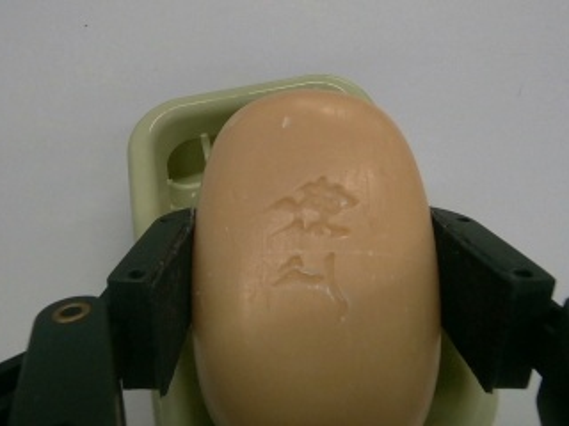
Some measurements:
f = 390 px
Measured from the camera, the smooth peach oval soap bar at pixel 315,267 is 7.4 centimeters away.
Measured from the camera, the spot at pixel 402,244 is 7.9 centimeters away.
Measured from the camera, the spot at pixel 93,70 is 18.0 centimeters away.
